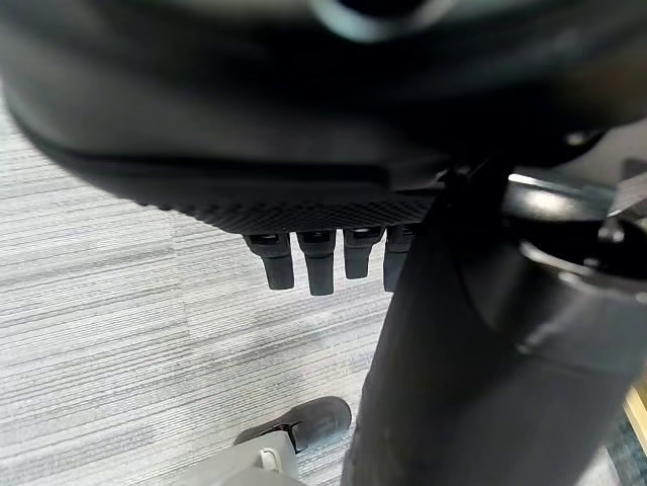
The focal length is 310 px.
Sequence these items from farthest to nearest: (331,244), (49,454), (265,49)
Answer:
(49,454) > (331,244) > (265,49)

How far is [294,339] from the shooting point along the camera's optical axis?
22.03 inches

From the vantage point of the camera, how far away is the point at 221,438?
20.06 inches

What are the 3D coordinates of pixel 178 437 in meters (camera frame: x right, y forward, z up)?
(-0.260, 0.495, -0.298)

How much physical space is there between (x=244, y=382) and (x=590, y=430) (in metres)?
0.55

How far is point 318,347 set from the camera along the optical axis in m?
0.56

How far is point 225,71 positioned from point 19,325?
2.200 feet

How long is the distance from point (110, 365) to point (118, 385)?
35 mm

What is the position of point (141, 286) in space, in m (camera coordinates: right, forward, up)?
(-0.339, 0.524, -0.054)

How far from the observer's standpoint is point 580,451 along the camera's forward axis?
0.06 m

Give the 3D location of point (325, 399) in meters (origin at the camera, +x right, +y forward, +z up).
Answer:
(-0.024, 0.553, -0.263)

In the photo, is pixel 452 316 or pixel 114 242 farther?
pixel 114 242

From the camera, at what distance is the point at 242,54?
0.04 metres

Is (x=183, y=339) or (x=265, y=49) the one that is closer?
(x=265, y=49)

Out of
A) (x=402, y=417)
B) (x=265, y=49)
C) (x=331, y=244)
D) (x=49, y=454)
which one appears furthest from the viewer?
(x=49, y=454)

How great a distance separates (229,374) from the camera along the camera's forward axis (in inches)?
20.84

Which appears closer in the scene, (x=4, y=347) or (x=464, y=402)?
(x=464, y=402)

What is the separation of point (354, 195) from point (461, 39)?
1.33 inches

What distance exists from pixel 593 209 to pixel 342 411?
0.58m

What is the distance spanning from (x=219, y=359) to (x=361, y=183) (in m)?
0.55

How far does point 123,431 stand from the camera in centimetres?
48.3

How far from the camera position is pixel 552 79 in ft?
0.16

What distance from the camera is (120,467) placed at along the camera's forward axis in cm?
47.4
